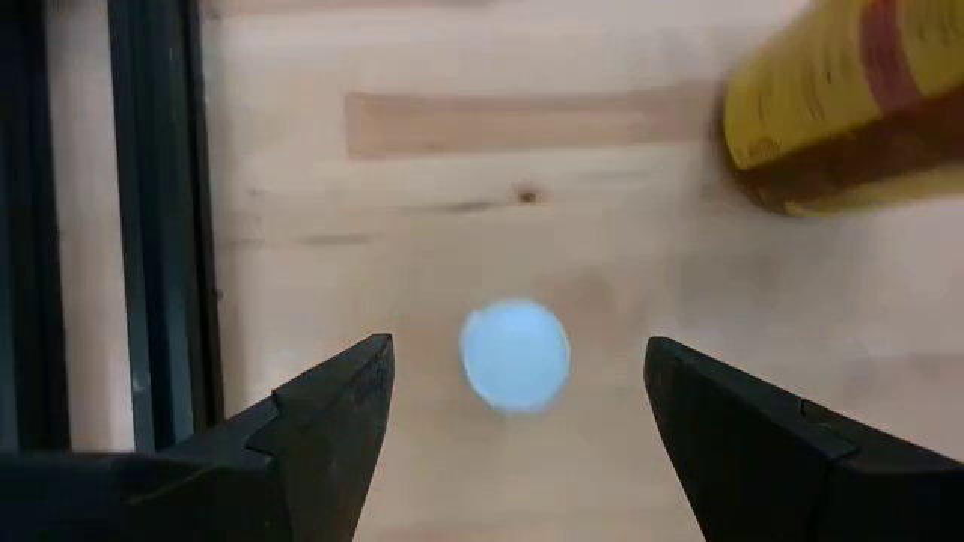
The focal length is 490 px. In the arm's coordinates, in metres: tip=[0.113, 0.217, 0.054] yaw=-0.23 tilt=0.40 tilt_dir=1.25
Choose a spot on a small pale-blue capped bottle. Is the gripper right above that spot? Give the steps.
Small pale-blue capped bottle: pixel (514, 354)
Where the gripper would land: (526, 355)
Error right in the image: about -0.002 m
Error up in the image: about 0.001 m
Image right, in the arm's axes = (cos(yaw), sin(yaw)) = (cos(-0.23), sin(-0.23)) = (0.974, -0.228)
Image up, in the arm's axes = (-sin(yaw), cos(yaw)) = (0.228, 0.974)
Move = error right * image right + error up * image up = -0.002 * (0.974, -0.228) + 0.001 * (0.228, 0.974) = (-0.002, 0.001) m
Goal = tip + move = (0.113, 0.217) + (-0.002, 0.001) = (0.111, 0.218) m
Length of the move = sqrt((-0.002)^2 + 0.001^2) = 0.002 m
Lined up (within 0.02 m)? 0.002 < 0.02, so yes
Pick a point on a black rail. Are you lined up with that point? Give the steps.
Black rail: pixel (158, 226)
Where the gripper would land: (526, 355)
Error right in the image: about -0.112 m
Error up in the image: about 0.036 m
Image right, in the arm's axes = (cos(yaw), sin(yaw)) = (cos(-0.23), sin(-0.23)) = (0.974, -0.228)
Image up, in the arm's axes = (-sin(yaw), cos(yaw)) = (0.228, 0.974)
Move = error right * image right + error up * image up = -0.112 * (0.974, -0.228) + 0.036 * (0.228, 0.974) = (-0.101, 0.061) m
Goal = tip + move = (0.113, 0.217) + (-0.101, 0.061) = (0.012, 0.278) m
Length of the move = sqrt((-0.101)^2 + 0.061^2) = 0.118 m
Lined up (within 0.02 m)? 0.118 >= 0.02, so no
